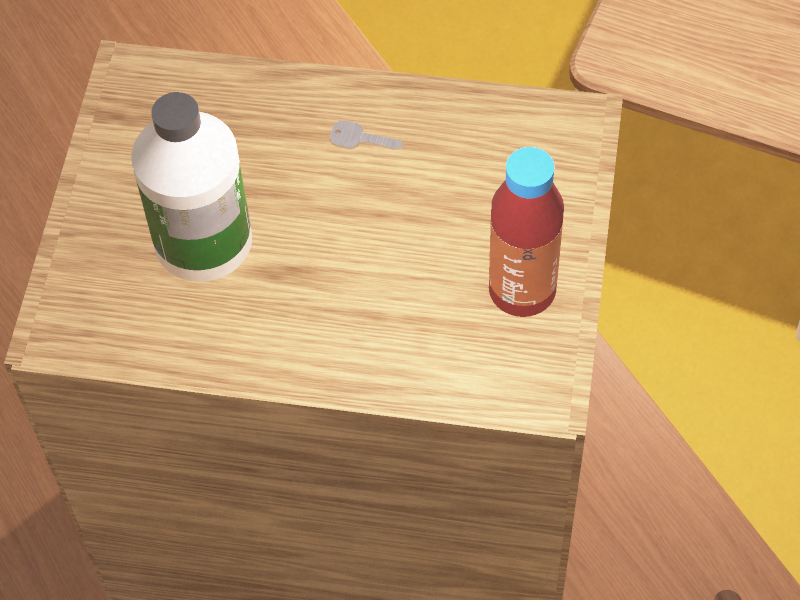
Q: Report the depth difference of the spot at pixel (x=455, y=79) with respect to the bottle at (x=192, y=190). I need it in cm.
A: 18 centimetres
Q: How far away from the viewer does the spot at pixel (x=479, y=83) sit? I need it in cm.
A: 134 centimetres
Q: Measure the bottle at (x=192, y=190) to the key at (x=357, y=136), straight line. I need it in cm.
A: 19 centimetres
